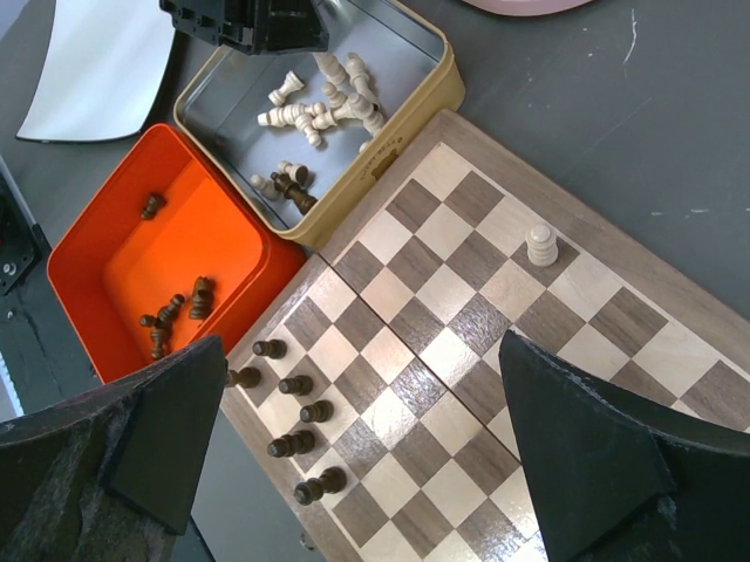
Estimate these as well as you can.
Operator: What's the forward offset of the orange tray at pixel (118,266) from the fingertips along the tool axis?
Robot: 23.3 centimeters
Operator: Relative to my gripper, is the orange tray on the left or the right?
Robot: Left
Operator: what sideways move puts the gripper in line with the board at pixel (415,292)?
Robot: 3.2 centimeters right
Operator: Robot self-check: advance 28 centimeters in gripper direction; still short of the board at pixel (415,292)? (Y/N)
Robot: N
